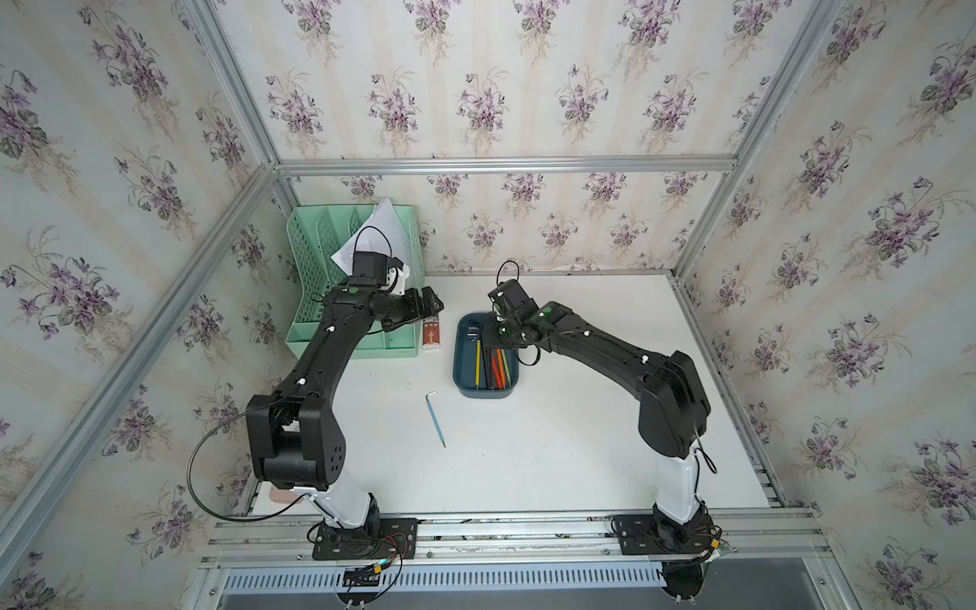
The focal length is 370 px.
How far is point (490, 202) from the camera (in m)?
1.092
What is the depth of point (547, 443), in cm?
87.0
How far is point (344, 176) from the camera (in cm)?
100.8
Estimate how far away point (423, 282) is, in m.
1.204
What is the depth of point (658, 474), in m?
0.607
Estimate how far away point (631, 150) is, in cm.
97.8
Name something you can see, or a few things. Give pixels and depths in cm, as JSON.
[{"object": "white paper sheets", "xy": [382, 232], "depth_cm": 75.5}, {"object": "aluminium front rail frame", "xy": [587, 541], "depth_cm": 74.5}, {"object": "green mesh file organizer", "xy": [315, 232], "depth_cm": 97.5}, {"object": "blue hex key", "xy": [431, 414], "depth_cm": 92.4}]
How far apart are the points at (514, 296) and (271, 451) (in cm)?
44.1
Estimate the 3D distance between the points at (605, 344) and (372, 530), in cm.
52.5
